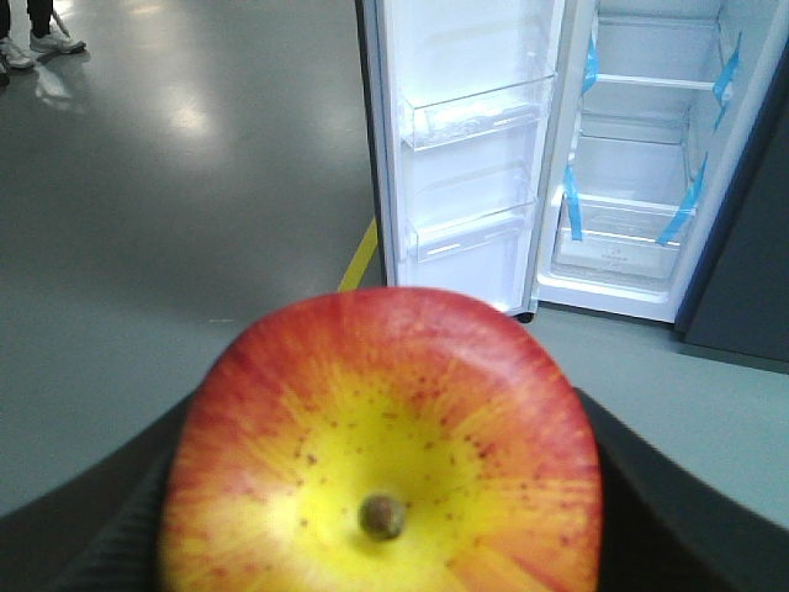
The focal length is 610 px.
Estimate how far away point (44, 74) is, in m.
2.966
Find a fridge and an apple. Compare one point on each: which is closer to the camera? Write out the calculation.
Fridge: at (557, 142), depth ≈ 127.6 cm
Apple: at (385, 438), depth ≈ 8.6 cm
Depths: 8.6 < 127.6
Closer to the camera: apple
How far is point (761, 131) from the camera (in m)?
1.155
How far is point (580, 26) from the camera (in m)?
1.135
